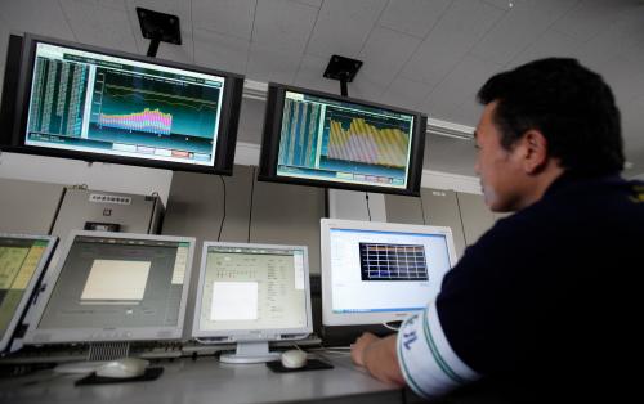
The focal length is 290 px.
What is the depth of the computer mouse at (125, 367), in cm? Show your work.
Opposite edges: (97, 368), (147, 367)
Actual size: about 12.4 cm
Size in pixels = sqrt((147 - 97)^2 + (368 - 367)^2) = 50 px
Depth = focal length * actual size / size in pixels = 290 * 12.4 / 50 = 71.9 cm
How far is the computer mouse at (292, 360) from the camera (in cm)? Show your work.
Opposite edges: (280, 358), (307, 358)
Actual size: about 7.8 cm
Size in pixels = 307 - 280 = 27 px
Depth = focal length * actual size / size in pixels = 290 * 7.8 / 27 = 83.8 cm
